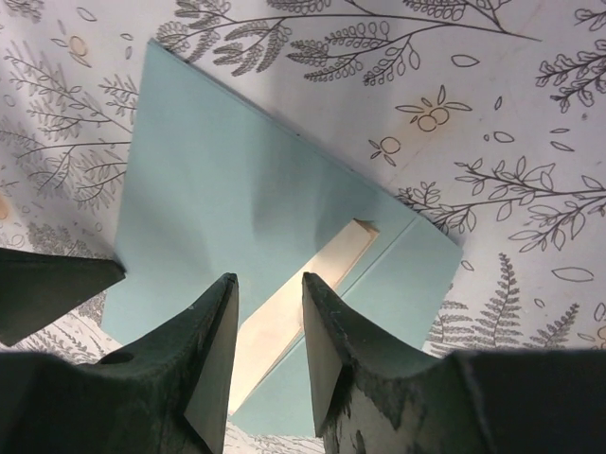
The camera is separated from the letter at (331,257) by 163 mm.
The straight-line distance between the envelope at (218,189) and the letter at (331,257) is 53 mm.
When point (267,35) and the envelope at (218,189) are compared by camera distance, the farther is the envelope at (218,189).
Going straight from point (212,277) to point (153,226) covers 38 mm.
